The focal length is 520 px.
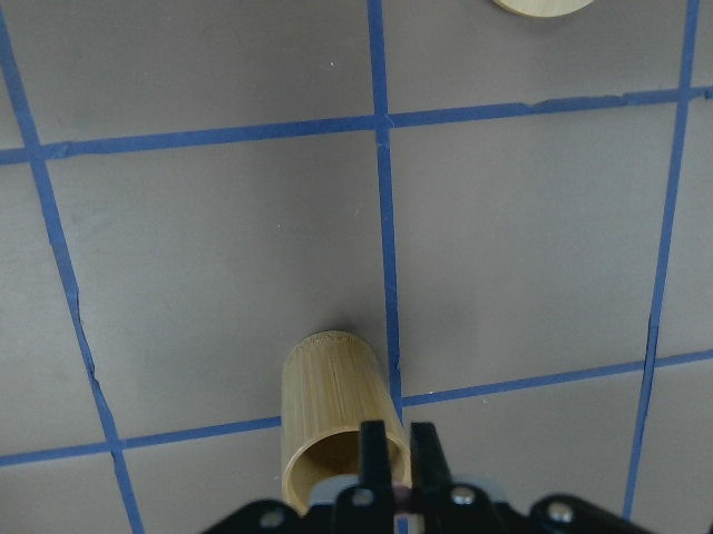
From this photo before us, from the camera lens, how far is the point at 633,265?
443mm

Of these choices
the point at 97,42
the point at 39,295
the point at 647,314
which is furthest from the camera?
the point at 647,314

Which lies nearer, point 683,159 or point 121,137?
point 121,137

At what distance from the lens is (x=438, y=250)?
413 mm

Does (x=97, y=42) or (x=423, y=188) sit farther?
(x=423, y=188)

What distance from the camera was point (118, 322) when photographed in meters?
0.395

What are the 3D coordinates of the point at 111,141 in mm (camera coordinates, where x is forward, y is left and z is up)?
(352, 168, 85)

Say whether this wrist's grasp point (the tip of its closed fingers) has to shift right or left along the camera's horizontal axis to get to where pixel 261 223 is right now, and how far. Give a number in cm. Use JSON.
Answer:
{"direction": "left", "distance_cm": 8.4}

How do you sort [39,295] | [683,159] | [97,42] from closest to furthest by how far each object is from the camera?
[97,42]
[39,295]
[683,159]

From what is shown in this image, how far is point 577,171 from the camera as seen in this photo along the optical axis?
40.7cm

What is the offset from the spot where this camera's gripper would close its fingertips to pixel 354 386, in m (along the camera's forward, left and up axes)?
(0.189, 0.014, -0.023)

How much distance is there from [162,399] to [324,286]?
0.163 metres

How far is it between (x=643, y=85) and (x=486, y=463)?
35.5 centimetres

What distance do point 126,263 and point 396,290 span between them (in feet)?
0.675

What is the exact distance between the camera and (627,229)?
0.431m

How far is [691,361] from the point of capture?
48.8 cm

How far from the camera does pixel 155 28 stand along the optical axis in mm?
333

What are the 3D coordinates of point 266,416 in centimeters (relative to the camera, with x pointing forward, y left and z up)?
(44.3, 7.9, -12.8)

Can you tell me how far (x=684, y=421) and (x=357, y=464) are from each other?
359mm

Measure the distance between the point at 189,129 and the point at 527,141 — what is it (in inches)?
9.72

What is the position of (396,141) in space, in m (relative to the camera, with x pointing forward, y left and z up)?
(0.379, -0.027, 0.092)

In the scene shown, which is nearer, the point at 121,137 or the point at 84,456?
the point at 121,137

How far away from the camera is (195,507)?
1.522 feet

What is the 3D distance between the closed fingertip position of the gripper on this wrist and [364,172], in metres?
0.257

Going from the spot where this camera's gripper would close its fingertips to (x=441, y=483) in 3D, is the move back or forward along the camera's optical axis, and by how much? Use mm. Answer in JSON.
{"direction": "back", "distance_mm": 40}

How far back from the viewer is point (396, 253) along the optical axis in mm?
409

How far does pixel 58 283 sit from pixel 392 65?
0.288 meters
